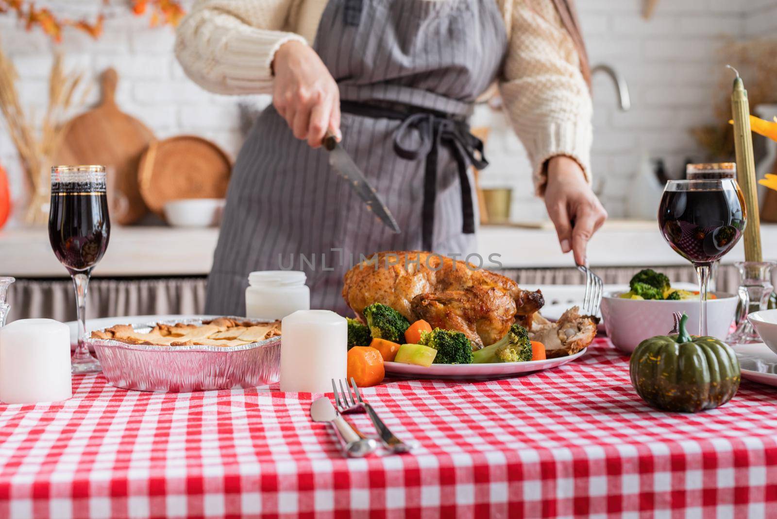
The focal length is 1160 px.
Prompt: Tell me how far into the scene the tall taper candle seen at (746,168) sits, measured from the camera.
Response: 149.4 cm

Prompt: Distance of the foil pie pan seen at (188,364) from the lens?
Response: 119.4 cm

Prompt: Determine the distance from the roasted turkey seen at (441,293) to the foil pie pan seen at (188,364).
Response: 32.3 cm

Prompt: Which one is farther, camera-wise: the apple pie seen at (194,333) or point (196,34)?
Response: Point (196,34)

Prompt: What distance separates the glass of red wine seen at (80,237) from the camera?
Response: 131.9 cm

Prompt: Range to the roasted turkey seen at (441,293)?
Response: 136.3 cm

